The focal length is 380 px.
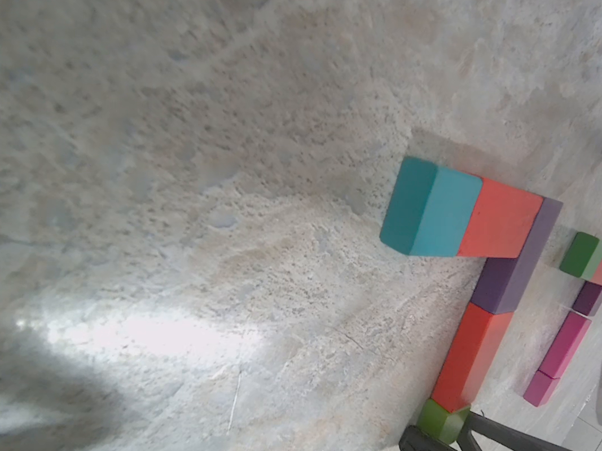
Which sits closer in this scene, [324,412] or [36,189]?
[36,189]

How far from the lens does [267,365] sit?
4.84 inches

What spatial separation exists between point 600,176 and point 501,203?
0.161m

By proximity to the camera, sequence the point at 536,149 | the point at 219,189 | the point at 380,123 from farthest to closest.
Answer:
the point at 536,149
the point at 380,123
the point at 219,189

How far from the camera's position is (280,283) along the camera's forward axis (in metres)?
0.115

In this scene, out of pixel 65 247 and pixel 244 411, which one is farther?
pixel 244 411

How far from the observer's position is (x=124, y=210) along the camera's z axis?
8.4 centimetres

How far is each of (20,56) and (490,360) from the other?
0.229 metres

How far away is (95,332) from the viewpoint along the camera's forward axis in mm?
88

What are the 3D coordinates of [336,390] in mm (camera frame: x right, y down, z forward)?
(15, 65, 151)

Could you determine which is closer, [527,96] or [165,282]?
[165,282]

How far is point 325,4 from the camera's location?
0.313ft

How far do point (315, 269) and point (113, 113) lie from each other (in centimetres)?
6.9

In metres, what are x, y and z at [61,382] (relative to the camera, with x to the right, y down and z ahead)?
(-0.054, 0.034, 0.087)

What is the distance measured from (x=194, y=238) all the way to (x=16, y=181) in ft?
0.114

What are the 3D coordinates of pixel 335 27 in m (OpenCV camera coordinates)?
(0.009, -0.045, 0.099)

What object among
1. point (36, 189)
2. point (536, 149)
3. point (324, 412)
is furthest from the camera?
point (536, 149)

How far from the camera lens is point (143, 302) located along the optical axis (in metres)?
0.093

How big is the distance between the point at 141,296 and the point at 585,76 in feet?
0.718

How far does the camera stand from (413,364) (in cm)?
18.2

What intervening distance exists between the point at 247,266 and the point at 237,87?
43 mm

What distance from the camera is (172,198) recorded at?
89mm

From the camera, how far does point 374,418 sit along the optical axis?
0.177 m
